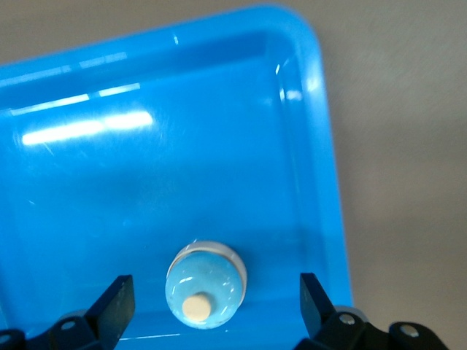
> Estimate the light-blue bell's real width, not how big it looks in the image. (Unit: cm) Number only.
6.3
> What distance is the light-blue bell from the camera at? (Unit: cm) Number only.
20.3
> I'd like the distance from the camera to the blue tray. (Unit: cm) Number only.
18.3
